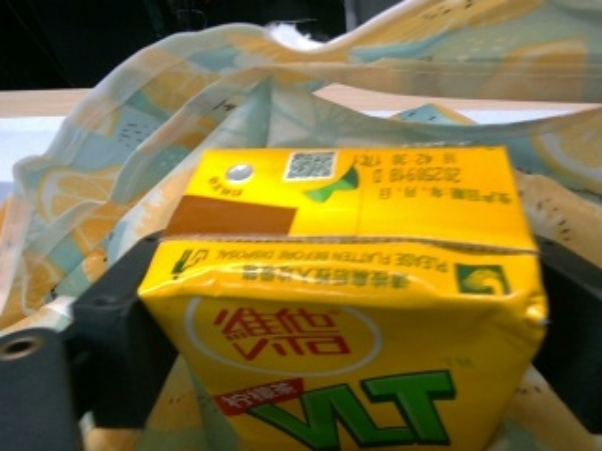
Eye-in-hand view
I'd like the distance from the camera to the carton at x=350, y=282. Around 57 millimeters.
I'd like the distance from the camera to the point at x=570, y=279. Around 69 millimeters.
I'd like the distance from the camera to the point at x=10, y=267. Around 135 millimeters.
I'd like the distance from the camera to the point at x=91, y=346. Around 64 millimeters.
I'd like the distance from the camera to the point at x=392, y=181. Around 72 millimeters.
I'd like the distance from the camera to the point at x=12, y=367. Around 54 millimeters.
